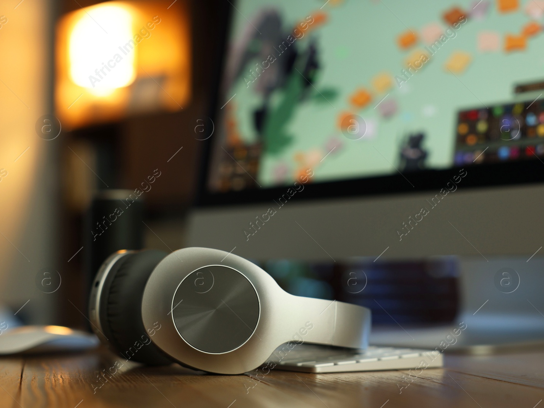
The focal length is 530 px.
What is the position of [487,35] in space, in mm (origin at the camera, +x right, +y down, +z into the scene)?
(255, -198, 624)

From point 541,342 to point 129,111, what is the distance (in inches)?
80.1

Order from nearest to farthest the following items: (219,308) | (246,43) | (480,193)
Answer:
(219,308) < (480,193) < (246,43)

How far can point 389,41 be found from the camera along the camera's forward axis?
0.71 meters

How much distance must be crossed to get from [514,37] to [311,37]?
298 millimetres

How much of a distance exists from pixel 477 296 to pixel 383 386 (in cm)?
42

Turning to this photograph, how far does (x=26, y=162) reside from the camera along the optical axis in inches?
106

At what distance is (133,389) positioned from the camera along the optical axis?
357mm

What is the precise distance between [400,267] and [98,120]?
63.6 inches

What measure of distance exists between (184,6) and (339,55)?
5.22 feet

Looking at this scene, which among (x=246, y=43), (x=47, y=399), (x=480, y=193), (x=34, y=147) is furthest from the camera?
(x=34, y=147)

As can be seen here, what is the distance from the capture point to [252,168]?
0.84m

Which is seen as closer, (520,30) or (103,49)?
(520,30)

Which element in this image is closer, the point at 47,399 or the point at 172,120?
the point at 47,399

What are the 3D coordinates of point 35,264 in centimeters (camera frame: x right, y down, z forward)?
(-116, 30, 262)

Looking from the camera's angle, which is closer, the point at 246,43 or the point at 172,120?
the point at 246,43

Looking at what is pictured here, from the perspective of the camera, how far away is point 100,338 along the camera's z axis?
0.48m

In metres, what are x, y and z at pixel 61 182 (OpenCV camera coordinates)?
(-1.07, -0.11, 2.72)

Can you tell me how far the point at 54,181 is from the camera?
2.73m

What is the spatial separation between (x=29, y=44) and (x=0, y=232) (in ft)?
3.09

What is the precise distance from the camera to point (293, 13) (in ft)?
2.75

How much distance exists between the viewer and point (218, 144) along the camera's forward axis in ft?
2.97

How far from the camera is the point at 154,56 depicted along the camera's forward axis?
2.30m
